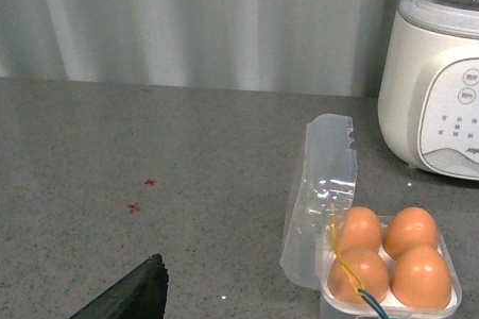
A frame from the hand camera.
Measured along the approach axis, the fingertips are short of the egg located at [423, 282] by 13.4cm.
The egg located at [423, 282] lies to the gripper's right.
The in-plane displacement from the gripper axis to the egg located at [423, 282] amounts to 7.3cm right and 13.0cm down.
